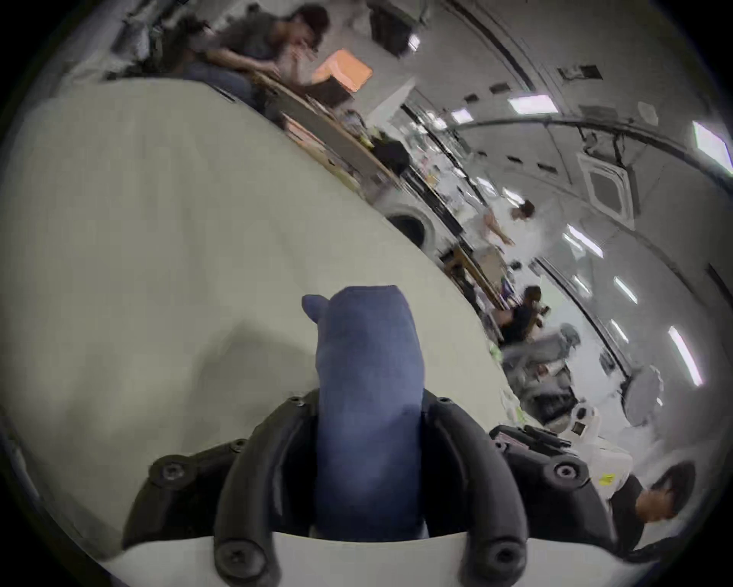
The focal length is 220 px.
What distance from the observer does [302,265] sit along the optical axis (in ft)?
1.025

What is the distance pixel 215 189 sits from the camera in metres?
0.250

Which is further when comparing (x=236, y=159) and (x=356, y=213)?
(x=356, y=213)

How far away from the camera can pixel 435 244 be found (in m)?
1.478

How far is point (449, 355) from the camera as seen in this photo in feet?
1.781

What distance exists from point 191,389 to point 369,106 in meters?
6.465

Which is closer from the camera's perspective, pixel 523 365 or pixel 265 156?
pixel 265 156

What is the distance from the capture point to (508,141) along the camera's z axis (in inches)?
217.53

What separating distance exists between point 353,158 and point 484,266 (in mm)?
1269

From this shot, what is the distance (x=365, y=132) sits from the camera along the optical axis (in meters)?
1.093

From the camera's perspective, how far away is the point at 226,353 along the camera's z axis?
16.1cm

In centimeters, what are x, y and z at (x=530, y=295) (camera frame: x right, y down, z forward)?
(141.2, 1.2, 154.4)

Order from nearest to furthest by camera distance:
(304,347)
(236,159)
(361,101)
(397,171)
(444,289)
(304,347), (236,159), (444,289), (397,171), (361,101)

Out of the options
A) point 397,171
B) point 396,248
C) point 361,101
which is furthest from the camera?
point 361,101

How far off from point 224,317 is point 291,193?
345 millimetres

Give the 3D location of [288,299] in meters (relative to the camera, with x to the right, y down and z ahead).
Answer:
(-0.096, 0.006, 0.255)

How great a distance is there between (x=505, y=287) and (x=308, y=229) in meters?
2.233

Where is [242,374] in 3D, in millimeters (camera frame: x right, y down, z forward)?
(-108, 70, 162)

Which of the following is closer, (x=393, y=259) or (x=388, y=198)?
(x=393, y=259)

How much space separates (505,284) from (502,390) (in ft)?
5.151

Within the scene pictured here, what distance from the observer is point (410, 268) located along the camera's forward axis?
74.5 centimetres

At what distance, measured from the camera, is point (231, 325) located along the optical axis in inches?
7.04

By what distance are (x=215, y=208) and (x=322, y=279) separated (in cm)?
19.2
